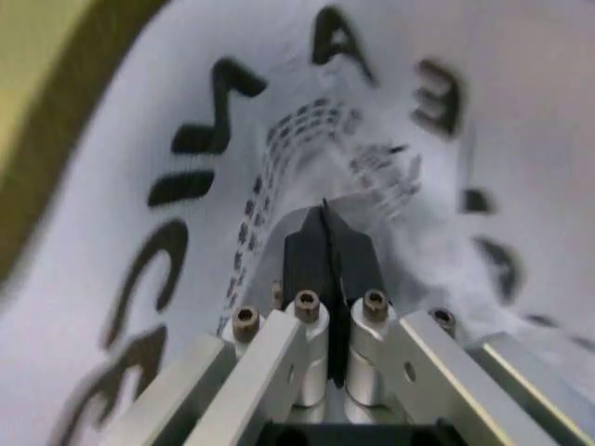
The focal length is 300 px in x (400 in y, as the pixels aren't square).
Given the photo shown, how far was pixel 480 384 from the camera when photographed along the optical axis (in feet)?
0.199

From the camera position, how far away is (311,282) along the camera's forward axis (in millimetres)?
100

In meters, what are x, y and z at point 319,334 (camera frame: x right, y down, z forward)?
(0.006, 0.024, 0.087)

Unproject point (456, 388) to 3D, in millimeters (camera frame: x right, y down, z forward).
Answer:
(31, 25, 60)

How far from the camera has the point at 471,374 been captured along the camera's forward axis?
0.205ft

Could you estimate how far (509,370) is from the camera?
0.228ft

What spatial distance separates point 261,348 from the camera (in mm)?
70

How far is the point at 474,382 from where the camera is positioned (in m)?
0.061

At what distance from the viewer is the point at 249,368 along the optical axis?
2.56 inches

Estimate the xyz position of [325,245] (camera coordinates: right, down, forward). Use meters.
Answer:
(0.011, 0.006, 0.118)

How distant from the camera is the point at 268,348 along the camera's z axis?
7.0cm

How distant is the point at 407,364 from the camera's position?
2.96 inches
